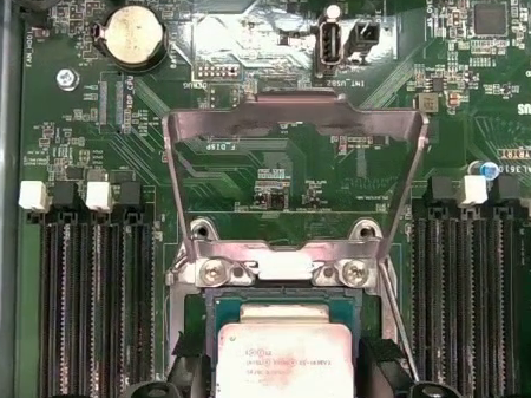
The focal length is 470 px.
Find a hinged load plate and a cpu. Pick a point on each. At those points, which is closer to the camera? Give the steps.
Hinged load plate: pixel (296, 108), depth ≈ 11.0 cm
Cpu: pixel (284, 383), depth ≈ 14.8 cm
Compare the depths: 11.0 < 14.8
Closer: hinged load plate
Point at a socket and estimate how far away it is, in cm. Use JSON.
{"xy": [276, 297], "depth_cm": 15.3}
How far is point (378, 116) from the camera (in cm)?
11.2
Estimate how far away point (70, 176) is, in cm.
16.0
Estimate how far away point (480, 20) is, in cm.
16.2
